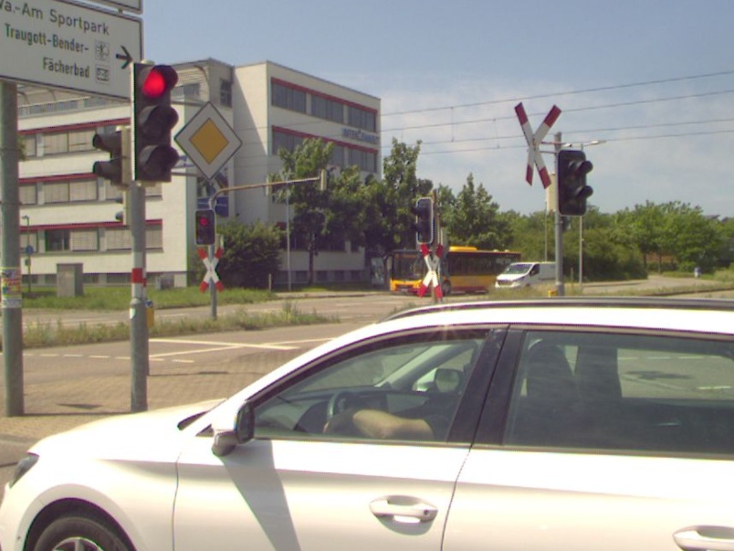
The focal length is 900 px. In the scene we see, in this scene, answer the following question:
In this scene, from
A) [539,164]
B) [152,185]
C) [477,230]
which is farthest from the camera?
[477,230]

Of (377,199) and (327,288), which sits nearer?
(327,288)

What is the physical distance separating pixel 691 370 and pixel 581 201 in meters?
11.8

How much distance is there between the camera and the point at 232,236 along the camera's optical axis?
54.5 m

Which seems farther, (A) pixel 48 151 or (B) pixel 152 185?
(A) pixel 48 151

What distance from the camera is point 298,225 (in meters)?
58.1

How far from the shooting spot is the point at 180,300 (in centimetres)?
4067

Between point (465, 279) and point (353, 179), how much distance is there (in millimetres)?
9503

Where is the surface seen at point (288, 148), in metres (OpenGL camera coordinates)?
(-5.61, 8.65, -63.35)

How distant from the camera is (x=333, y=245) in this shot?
68.9 meters

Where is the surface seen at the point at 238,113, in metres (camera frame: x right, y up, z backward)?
(-8.96, 10.78, -62.02)

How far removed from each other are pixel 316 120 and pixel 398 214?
918 cm

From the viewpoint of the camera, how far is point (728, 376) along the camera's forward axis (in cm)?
256

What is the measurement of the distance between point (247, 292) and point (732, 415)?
44676 mm

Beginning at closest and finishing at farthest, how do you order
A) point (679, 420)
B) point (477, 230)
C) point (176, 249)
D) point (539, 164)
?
point (679, 420), point (539, 164), point (176, 249), point (477, 230)

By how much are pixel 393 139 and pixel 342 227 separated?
42.6 ft

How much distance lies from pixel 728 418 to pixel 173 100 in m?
6.61

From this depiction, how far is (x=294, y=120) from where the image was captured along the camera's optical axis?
2508 inches

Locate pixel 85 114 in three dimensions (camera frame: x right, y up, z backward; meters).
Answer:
(-18.76, 10.27, -58.83)

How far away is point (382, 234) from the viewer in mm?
65773

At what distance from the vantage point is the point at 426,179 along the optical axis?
67.4 m

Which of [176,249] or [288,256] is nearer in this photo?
[176,249]

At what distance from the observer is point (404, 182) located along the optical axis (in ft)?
219
